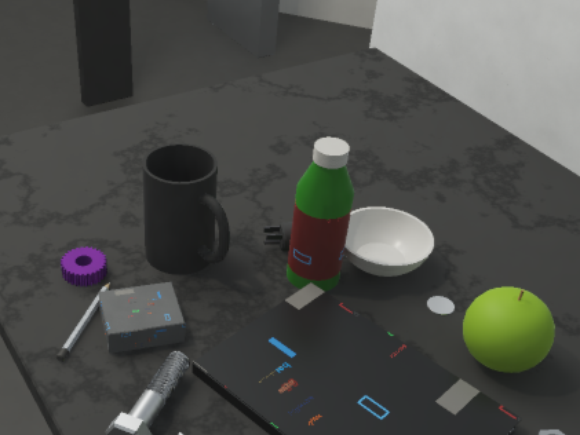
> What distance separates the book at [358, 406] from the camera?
Roughly 640 mm from the viewpoint.
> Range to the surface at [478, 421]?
Its depth is about 640 mm.
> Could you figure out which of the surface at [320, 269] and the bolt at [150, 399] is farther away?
The surface at [320, 269] is farther.
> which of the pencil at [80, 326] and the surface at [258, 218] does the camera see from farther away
The surface at [258, 218], I'd say.
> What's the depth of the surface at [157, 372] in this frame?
Approximately 639 mm.
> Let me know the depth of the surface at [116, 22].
2602 mm from the camera.
